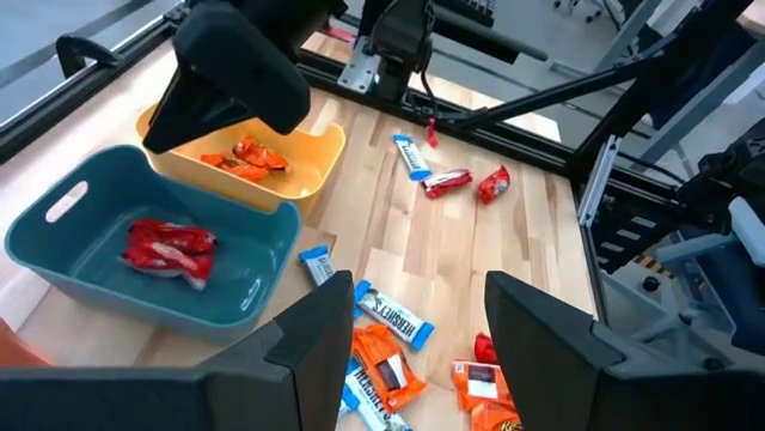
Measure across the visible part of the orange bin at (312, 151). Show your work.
Physical size ~ 20.6 cm
Edges: (149, 158), (330, 171)
Size in pixels = sqrt((330 - 149)**2 + (171 - 158)**2) = 181 px
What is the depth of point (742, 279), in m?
1.105
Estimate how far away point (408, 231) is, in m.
0.514
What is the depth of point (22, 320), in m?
0.327
